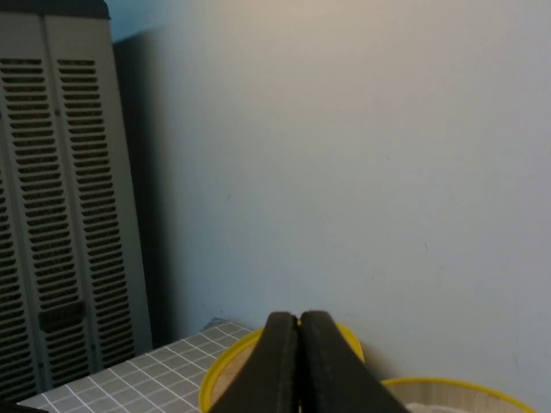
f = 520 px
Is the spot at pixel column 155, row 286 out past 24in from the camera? Yes
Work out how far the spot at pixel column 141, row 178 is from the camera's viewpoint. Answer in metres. Approx. 0.973m
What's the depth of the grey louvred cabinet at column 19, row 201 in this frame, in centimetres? Approx. 79.9cm
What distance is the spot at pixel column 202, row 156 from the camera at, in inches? Approx. 33.4in
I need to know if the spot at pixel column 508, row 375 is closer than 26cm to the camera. No
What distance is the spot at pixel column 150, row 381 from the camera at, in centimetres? Approx. 72.9cm
